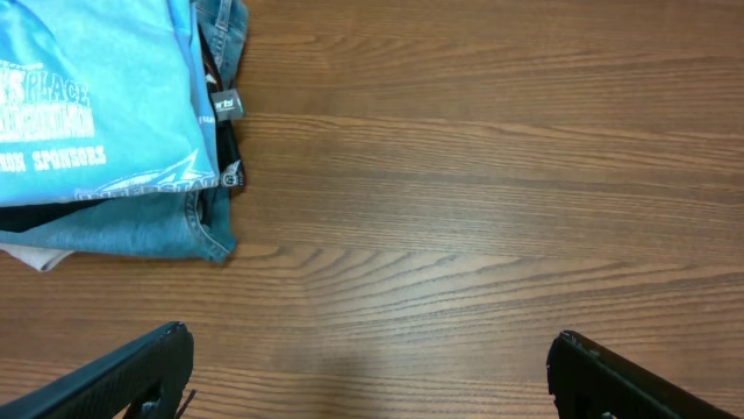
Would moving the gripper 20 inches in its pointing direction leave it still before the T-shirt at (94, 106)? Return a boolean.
False
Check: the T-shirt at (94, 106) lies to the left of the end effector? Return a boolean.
True
